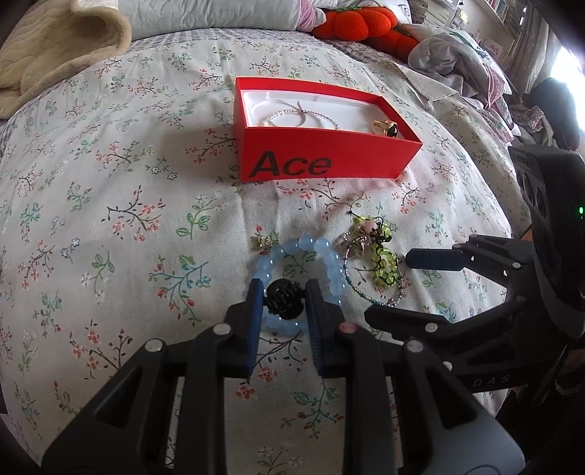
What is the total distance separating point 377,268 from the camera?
16.8 cm

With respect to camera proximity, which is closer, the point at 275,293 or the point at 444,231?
the point at 275,293

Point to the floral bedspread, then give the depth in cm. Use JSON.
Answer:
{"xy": [110, 219], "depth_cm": 14.5}

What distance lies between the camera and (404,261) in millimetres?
176

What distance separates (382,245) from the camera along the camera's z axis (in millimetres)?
171

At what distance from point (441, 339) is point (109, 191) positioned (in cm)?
26.3

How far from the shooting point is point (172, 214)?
6.47 inches

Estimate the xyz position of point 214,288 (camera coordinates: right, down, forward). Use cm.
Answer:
(-4.6, 3.9, 14.6)

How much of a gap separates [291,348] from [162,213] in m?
0.139

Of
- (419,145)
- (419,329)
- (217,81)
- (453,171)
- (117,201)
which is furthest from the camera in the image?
(217,81)

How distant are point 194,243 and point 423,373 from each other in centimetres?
15.6

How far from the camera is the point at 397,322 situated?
0.364 feet

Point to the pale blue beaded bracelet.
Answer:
(301, 272)

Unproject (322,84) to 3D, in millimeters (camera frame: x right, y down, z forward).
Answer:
(43, -156, 202)

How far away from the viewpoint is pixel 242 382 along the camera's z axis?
0.373 ft

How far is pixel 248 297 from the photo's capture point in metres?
0.101

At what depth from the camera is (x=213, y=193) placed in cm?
18.4

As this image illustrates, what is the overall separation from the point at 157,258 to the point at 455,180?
0.374 meters

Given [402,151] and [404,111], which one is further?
[404,111]
